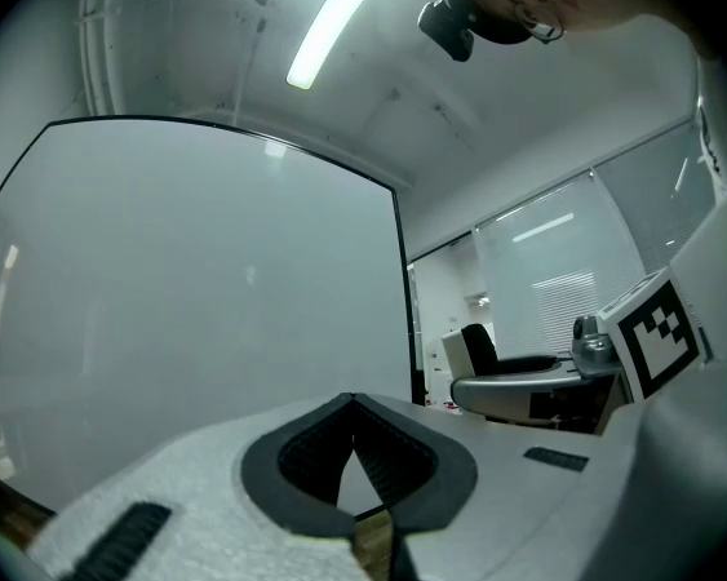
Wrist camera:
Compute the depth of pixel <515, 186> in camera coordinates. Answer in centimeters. 153.2
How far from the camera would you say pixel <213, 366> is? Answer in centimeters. 22.8
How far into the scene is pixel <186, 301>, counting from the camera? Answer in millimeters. 228
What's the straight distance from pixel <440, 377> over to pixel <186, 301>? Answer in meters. 2.301
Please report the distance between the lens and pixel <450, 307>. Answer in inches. 82.2
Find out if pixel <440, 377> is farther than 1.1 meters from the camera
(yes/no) yes
